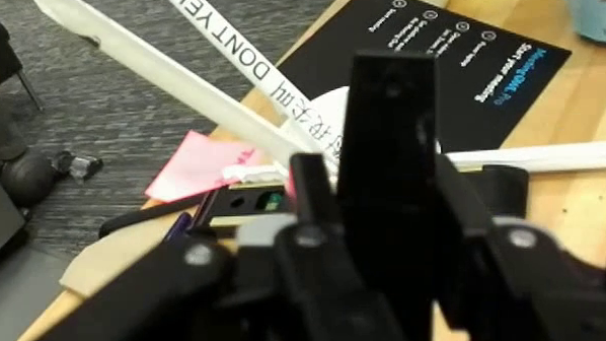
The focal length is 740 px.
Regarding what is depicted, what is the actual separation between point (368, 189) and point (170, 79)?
0.17 metres

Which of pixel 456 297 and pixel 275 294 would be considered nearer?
pixel 275 294

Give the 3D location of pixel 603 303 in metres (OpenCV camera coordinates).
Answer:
(0.041, 0.018, 0.107)

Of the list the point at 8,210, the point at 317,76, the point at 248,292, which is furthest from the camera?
the point at 8,210

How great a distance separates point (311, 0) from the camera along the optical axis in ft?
12.18

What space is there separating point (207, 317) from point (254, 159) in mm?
480

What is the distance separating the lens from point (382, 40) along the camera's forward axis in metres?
0.58

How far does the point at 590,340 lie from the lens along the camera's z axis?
0.321ft

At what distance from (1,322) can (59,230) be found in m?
0.44

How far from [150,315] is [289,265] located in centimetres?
2.5

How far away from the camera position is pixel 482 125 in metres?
0.52

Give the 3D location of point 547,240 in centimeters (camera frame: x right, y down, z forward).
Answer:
(4.2, 1.2, 13.3)

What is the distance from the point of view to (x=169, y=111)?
10.668 feet

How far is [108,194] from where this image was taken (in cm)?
286.4

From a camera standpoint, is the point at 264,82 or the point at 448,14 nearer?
the point at 264,82

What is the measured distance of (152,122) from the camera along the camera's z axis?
322.7 centimetres

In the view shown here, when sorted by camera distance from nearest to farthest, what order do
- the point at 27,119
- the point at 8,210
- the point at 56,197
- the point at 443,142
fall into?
the point at 443,142
the point at 8,210
the point at 56,197
the point at 27,119

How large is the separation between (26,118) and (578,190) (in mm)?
3719

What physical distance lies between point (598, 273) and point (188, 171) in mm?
494

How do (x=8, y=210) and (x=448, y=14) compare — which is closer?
(x=448, y=14)

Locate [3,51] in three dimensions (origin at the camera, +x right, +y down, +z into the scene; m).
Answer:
(-1.389, -0.551, 3.318)

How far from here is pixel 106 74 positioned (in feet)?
12.66

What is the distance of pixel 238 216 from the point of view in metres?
0.52
